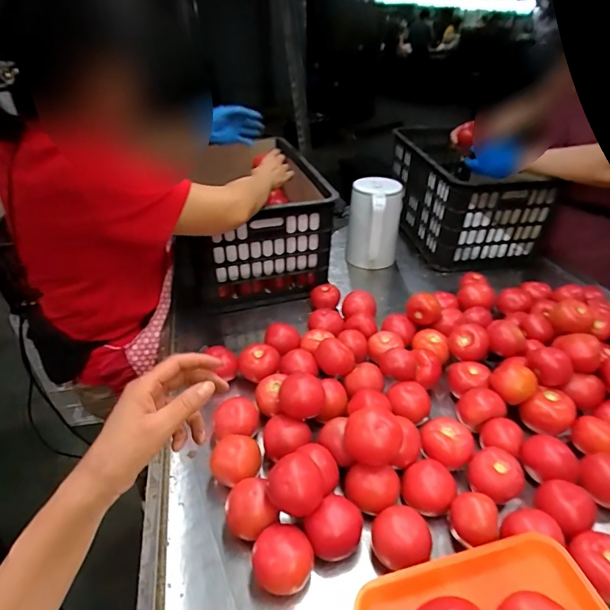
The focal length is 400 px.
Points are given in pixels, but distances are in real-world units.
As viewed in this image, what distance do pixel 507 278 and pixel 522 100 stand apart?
47.6 centimetres

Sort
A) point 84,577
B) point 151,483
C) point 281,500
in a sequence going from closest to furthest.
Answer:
point 281,500
point 151,483
point 84,577

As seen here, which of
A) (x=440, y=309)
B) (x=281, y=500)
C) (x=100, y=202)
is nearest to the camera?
(x=281, y=500)

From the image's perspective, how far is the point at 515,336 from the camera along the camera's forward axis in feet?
2.456

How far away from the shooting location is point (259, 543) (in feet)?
1.623

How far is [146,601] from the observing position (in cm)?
46.0

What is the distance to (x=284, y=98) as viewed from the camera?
1.816 feet

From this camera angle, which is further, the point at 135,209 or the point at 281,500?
the point at 135,209

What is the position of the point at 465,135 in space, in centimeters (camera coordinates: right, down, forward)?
(46.2, -49.1, 116.6)

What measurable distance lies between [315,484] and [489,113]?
1101 mm

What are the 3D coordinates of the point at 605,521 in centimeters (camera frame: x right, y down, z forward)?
(42.2, 30.5, 56.8)

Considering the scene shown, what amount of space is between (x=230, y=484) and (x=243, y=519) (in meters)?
0.064

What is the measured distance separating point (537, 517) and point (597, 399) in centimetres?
28.2

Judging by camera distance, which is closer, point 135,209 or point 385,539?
point 385,539

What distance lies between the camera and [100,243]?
2.361ft

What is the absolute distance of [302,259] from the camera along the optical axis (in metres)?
0.947

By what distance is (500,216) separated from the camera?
1.041 metres

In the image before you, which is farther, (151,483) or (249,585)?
(151,483)

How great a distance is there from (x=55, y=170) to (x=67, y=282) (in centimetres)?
22.7

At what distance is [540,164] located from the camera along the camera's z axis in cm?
94.5

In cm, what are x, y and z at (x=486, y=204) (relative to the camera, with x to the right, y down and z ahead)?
(45.5, -25.2, 101.1)

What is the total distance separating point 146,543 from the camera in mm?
513

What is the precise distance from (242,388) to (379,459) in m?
0.330
